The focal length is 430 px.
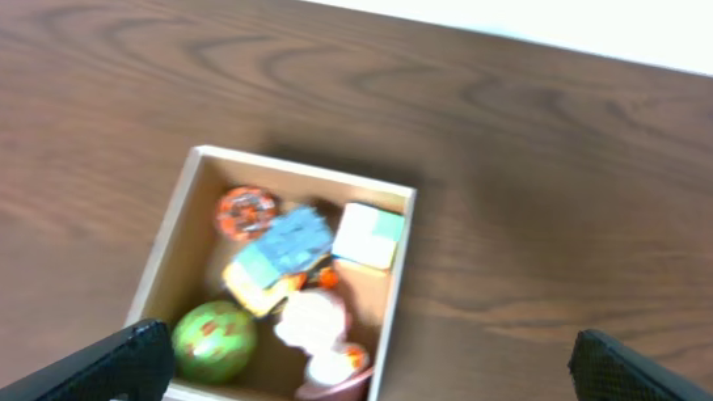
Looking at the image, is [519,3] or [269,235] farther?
[519,3]

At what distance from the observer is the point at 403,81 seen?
50.4cm

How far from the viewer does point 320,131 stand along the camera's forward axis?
484 millimetres

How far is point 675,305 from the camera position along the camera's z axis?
1.339 feet

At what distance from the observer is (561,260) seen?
0.428 meters

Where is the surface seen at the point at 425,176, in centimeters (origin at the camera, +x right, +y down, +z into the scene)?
(7.5, -2.6, 46.3)

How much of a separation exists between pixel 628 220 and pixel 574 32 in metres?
0.217

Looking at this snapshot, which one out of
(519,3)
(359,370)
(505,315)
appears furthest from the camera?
(519,3)

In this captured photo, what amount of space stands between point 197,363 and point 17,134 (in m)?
0.365

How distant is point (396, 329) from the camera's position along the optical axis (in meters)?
0.409

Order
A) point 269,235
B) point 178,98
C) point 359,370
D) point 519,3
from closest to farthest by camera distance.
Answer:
point 359,370 < point 269,235 < point 519,3 < point 178,98

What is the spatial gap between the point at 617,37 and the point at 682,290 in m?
0.278

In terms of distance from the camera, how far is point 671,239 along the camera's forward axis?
16.97 inches

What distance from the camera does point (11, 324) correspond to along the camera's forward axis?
1.381 ft

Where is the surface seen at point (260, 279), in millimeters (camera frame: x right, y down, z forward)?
(-80, 66, 357)

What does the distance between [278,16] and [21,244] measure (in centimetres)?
38.6

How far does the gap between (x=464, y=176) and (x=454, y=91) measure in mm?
109

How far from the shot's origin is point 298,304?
1.216 feet

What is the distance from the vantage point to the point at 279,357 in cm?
39.9

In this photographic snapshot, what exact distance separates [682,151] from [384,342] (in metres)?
0.410

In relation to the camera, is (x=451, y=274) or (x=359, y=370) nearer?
(x=359, y=370)

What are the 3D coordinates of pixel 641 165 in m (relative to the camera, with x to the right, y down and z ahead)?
(0.317, -0.039, 0.460)

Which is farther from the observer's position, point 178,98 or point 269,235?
point 178,98
